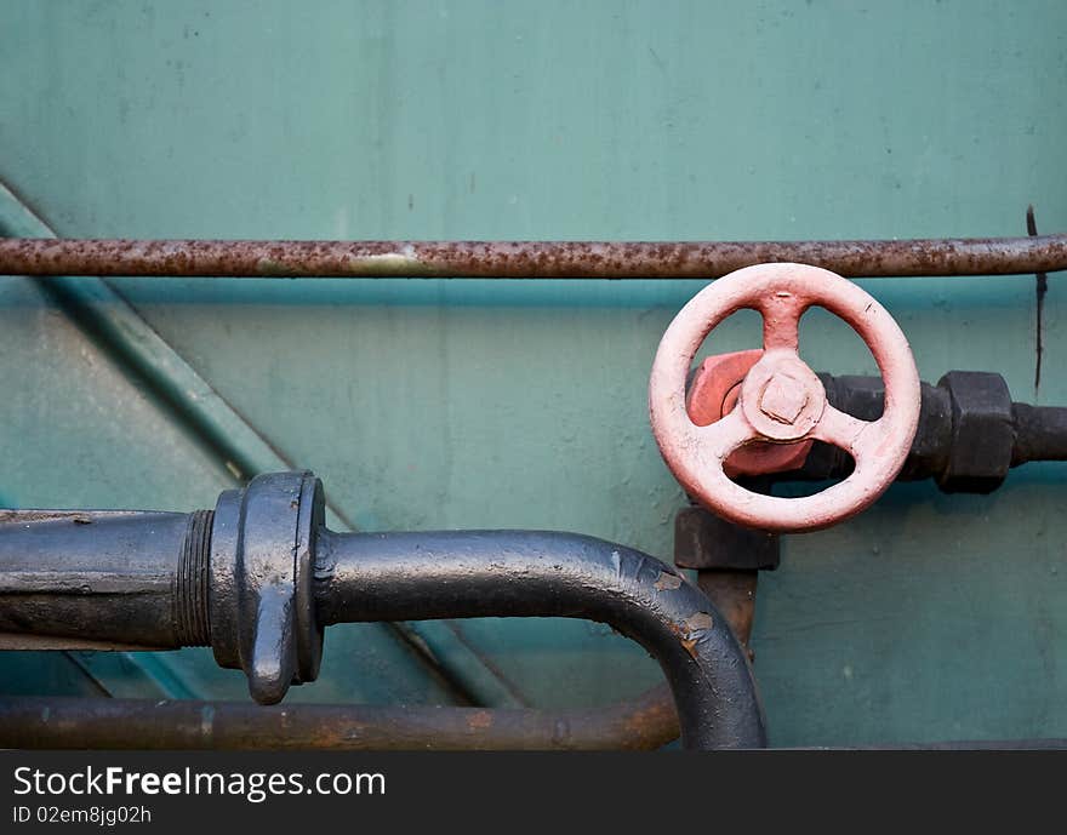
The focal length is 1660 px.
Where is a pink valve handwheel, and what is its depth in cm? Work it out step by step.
Position in the image: (782, 398)
Edges: (663, 335), (903, 461)
Apparent size = √((903 − 663)² + (461 − 335)²) = 271 px
True size ≈ 12.2 cm
Depth = focal length × true size ÷ apparent size = 1660 × 12.2 ÷ 271 = 74.7 cm
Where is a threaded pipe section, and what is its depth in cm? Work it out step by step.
Position in the image: (193, 582)
Edges: (189, 645), (198, 510)
Apparent size = √((198 − 189)² + (645 − 510)²) = 135 px
True size ≈ 6.0 cm
Depth = focal length × true size ÷ apparent size = 1660 × 6.0 ÷ 135 = 73.8 cm
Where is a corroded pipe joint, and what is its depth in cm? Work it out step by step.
Position in the image: (267, 582)
Edges: (264, 703), (269, 475)
Apparent size = √((269 − 264)² + (703 − 475)²) = 228 px
True size ≈ 10.0 cm
Depth = focal length × true size ÷ apparent size = 1660 × 10.0 ÷ 228 = 72.8 cm
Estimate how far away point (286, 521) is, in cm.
73.1
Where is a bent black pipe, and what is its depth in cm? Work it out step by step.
Position in the image: (552, 593)
Edges: (323, 538), (748, 665)
Apparent size = √((748 − 323)² + (665 − 538)²) = 444 px
True size ≈ 20.2 cm
Depth = focal length × true size ÷ apparent size = 1660 × 20.2 ÷ 444 = 75.5 cm
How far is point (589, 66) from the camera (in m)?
0.930
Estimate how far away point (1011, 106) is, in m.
0.934
